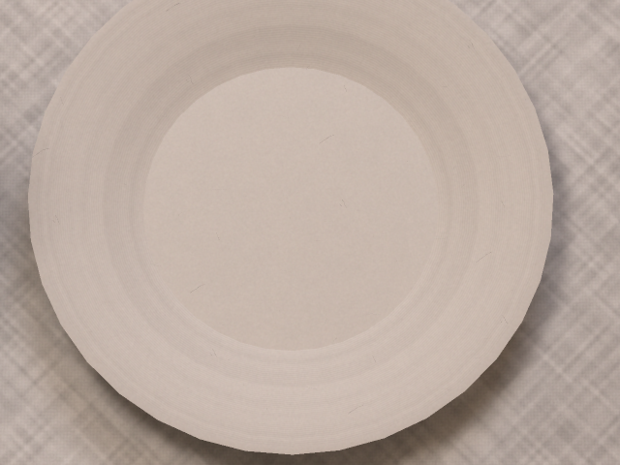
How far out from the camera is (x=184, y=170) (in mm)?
987

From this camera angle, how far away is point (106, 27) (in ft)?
3.230

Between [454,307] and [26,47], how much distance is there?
196mm

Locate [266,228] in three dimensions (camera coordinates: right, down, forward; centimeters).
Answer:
(-1.6, -0.2, 98.1)

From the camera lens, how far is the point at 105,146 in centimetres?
98.1

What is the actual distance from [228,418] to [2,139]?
0.473ft

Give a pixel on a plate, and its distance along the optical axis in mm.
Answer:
(291, 213), 982 mm

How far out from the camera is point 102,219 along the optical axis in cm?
97.5

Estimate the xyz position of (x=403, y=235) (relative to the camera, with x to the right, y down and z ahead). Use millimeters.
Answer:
(36, 1, 980)

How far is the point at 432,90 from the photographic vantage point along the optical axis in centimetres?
99.0

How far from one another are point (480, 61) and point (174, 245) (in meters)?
0.136

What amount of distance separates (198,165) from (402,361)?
4.34 inches

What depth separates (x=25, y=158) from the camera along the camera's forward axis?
992 mm

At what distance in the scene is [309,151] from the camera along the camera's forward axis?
3.245ft

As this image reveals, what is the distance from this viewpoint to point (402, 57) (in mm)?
992
